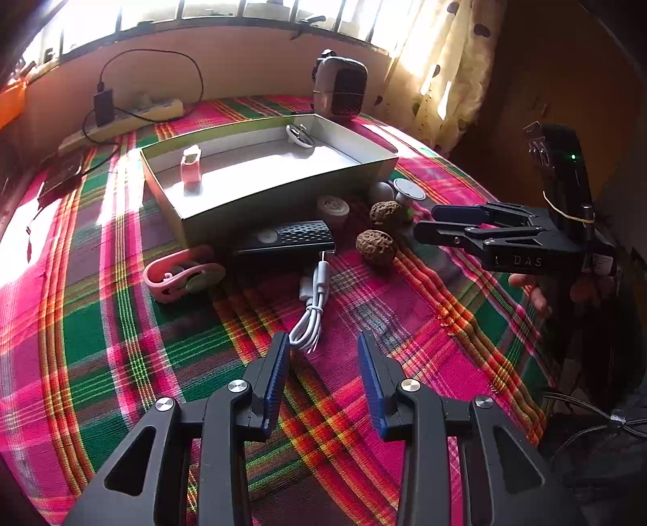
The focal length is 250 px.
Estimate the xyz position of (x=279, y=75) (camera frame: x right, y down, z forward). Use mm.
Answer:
(-114, -512, 480)

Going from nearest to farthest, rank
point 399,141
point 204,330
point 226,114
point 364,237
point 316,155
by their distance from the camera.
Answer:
point 204,330, point 364,237, point 316,155, point 226,114, point 399,141

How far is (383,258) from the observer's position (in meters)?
0.169

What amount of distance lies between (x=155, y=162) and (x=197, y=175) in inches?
2.36

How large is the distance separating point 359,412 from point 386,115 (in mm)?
922

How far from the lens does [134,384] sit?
3.71 inches

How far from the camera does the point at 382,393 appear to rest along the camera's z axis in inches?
2.91

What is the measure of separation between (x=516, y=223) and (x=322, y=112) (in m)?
0.370

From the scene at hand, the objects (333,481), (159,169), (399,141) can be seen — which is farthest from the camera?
(399,141)

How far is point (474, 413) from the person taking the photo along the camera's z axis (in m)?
0.060

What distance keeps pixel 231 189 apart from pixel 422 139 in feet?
2.866

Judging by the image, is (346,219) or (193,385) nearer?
(193,385)

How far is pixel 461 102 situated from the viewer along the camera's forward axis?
25.98 inches

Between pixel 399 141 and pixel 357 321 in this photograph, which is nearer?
pixel 357 321

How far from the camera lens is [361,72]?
0.353 m

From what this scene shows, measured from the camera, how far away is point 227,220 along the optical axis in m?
0.147

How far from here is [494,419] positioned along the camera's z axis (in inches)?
2.13

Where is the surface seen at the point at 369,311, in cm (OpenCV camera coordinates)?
(3.0, 2.4, 15.8)

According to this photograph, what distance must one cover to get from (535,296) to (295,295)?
201 millimetres

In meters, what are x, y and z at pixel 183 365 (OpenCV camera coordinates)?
(-0.073, 0.048, 0.110)

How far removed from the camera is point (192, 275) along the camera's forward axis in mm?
129

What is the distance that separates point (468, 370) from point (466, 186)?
1.132 ft

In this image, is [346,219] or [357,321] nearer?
[357,321]
